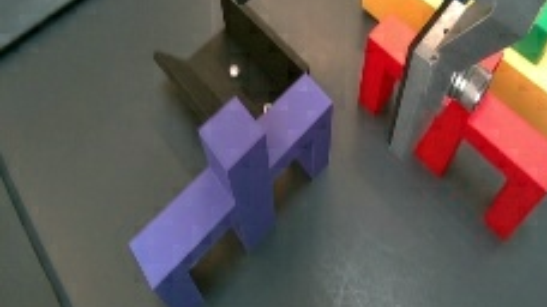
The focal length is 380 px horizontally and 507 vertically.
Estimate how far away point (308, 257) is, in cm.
30.1
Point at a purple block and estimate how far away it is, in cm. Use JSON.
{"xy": [236, 188], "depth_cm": 23.8}
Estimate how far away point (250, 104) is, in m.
0.357
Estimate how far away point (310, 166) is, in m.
0.319
